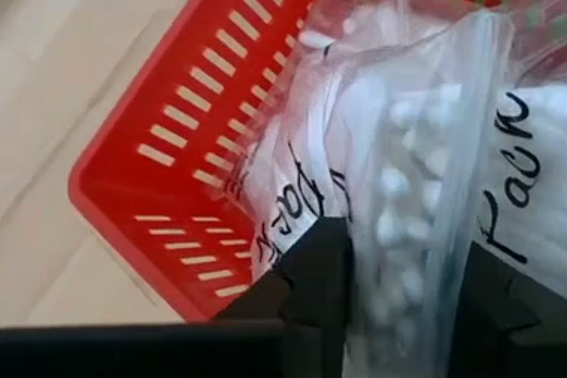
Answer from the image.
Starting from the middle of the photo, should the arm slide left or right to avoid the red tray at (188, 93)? right
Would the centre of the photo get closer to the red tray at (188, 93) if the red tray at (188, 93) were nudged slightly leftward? no
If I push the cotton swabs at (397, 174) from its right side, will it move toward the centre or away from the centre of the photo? toward the centre
